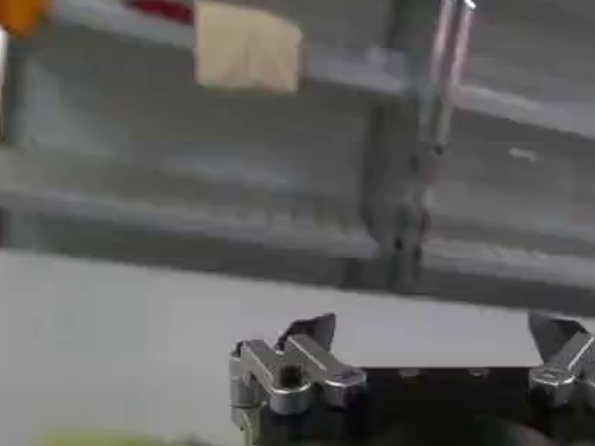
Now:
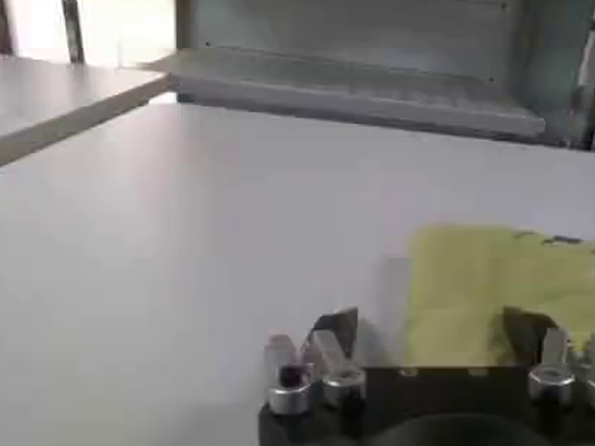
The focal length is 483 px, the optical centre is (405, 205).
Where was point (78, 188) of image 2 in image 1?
out of view
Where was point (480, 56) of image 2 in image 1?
[331, 174]
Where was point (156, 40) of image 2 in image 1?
out of view
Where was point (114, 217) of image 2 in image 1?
out of view
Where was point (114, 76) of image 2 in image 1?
out of view
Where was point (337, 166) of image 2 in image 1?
[48, 328]
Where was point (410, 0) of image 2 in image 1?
[262, 118]
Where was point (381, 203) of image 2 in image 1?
[65, 382]
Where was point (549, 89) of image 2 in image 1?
[383, 213]
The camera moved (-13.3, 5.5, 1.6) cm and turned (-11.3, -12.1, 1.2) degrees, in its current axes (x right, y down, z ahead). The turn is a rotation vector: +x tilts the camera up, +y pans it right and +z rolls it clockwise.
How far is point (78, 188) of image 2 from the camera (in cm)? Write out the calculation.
Match in image 1: out of view, so can't triangulate
Estimated depth ≈ 31.4 cm
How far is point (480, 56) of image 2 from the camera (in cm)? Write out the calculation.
Match in image 1: (331, 174)
Lens distortion: small
Corrected for the turn = (331, 174) rotated by (11.3, 12.1, -1.2) degrees = (432, 77)
Shift in x = 432 - 480 = -48 px
Pixels from centre = 432 - 405 = 27 px
Depth = (focal length × move right - pixels from centre × move ahead) / shift = (483 × (-13.3) - 27 × 1.6) / (-48) = (-6423.9 - 43.2) / (-48) = -6467.1 / (-48) = 134.7 cm
